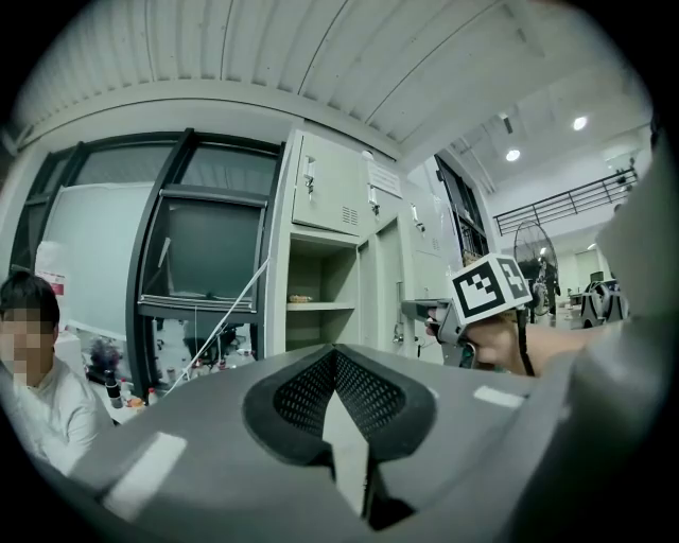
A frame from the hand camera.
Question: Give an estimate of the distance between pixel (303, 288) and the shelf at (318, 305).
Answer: 40.5 centimetres

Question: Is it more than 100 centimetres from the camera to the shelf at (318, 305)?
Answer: no

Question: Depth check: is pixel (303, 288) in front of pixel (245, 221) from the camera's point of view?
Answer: yes

